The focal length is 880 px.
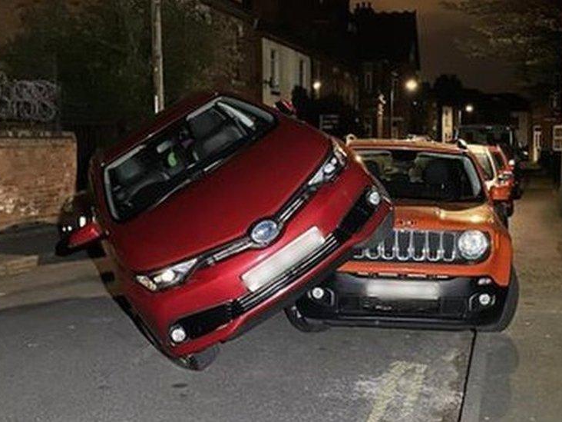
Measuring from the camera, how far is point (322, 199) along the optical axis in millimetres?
6295

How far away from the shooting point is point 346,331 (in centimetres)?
802

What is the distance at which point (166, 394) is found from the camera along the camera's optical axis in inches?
243

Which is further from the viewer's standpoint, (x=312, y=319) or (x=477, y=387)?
(x=312, y=319)

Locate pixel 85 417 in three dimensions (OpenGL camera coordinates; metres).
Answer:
(-1.25, -1.32, -5.69)

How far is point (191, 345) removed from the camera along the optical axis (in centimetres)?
608

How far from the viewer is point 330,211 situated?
6.27m

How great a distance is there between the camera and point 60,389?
20.8 ft

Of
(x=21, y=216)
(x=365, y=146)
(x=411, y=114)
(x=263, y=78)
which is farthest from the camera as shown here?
(x=411, y=114)

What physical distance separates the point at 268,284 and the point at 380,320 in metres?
1.30

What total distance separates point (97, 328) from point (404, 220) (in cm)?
323

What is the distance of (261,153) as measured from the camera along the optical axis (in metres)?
6.84

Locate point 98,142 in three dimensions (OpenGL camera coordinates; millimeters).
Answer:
(-4100, 1537, -19961)

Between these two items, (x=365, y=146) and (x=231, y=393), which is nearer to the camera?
(x=231, y=393)

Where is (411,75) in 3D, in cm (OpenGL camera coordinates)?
(1068, 1103, -7183)

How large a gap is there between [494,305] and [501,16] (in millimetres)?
20302

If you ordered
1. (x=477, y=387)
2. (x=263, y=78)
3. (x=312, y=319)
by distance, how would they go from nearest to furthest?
(x=477, y=387)
(x=312, y=319)
(x=263, y=78)

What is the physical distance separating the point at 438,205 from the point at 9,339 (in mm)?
4019

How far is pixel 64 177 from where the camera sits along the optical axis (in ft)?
58.0

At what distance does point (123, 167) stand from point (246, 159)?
118cm

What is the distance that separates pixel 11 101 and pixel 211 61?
19.7 ft

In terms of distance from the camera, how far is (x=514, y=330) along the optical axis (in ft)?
25.5

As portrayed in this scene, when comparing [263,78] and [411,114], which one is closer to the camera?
[263,78]
